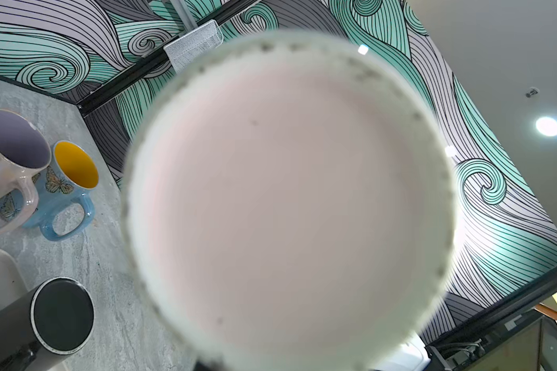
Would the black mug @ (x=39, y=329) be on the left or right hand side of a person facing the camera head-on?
right
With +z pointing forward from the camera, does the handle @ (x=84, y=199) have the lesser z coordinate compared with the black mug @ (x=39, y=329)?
no
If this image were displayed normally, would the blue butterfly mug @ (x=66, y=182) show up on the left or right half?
left
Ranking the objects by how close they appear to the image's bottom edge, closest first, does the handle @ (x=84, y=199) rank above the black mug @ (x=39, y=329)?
no
